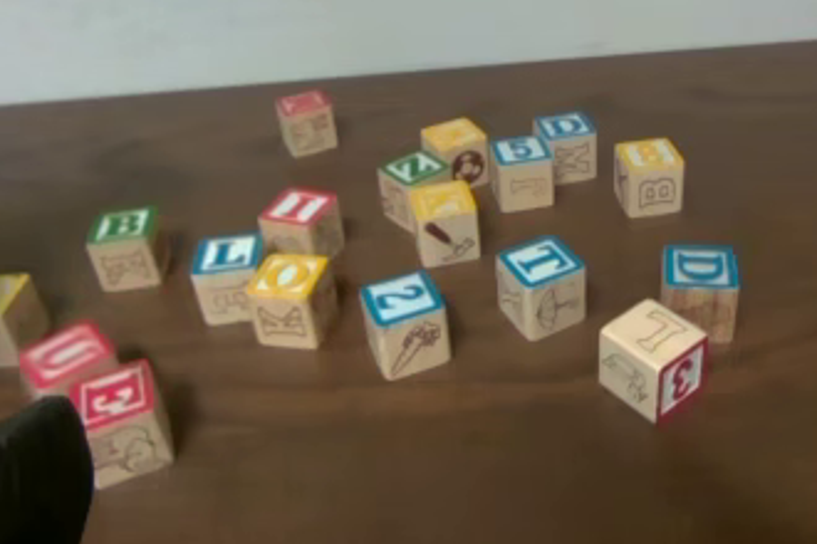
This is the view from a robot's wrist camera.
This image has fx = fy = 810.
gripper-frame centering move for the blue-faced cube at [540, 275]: Right 21 millimetres, down 108 millimetres.
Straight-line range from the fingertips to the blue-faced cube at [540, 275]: 250 millimetres.
